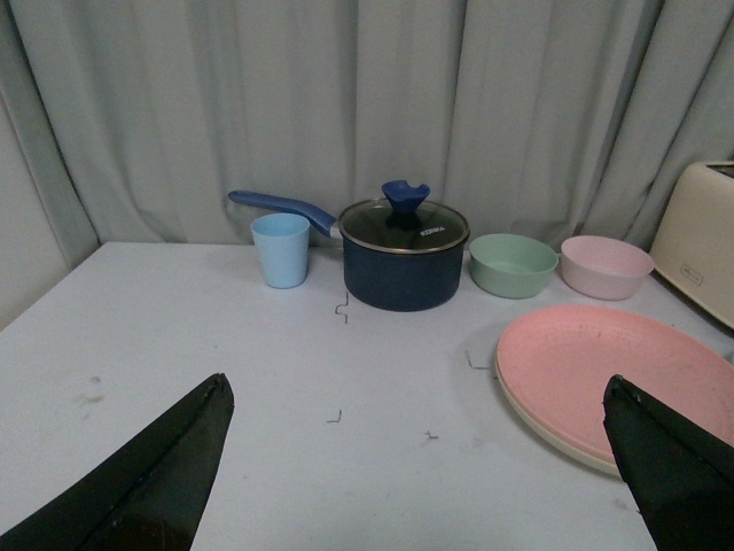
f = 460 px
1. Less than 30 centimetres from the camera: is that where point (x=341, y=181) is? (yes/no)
No
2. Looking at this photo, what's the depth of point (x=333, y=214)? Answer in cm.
It's 67.7 centimetres away.
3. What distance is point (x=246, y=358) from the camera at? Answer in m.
Around 0.500 metres.
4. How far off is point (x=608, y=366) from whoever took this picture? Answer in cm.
Point (x=608, y=366) sits about 48.5 centimetres away.
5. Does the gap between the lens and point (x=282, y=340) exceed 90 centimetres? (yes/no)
No
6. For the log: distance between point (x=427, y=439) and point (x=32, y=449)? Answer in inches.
The distance is about 13.6 inches.
